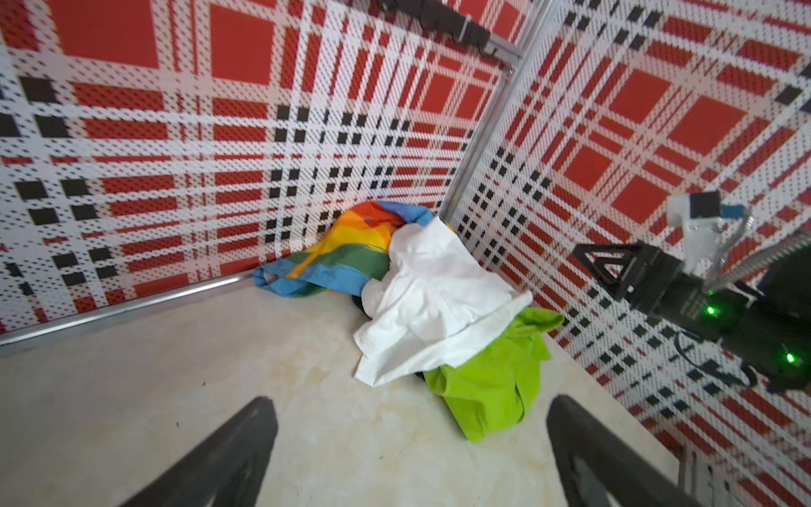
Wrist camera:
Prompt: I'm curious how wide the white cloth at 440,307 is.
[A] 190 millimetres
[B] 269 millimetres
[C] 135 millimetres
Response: [B]

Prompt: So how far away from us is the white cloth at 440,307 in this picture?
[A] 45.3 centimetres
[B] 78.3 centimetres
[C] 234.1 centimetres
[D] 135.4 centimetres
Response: [A]

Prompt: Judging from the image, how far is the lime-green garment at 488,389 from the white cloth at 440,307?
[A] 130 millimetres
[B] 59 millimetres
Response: [A]

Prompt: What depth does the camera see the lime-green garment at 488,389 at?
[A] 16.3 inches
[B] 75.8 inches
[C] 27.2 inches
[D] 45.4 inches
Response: [A]

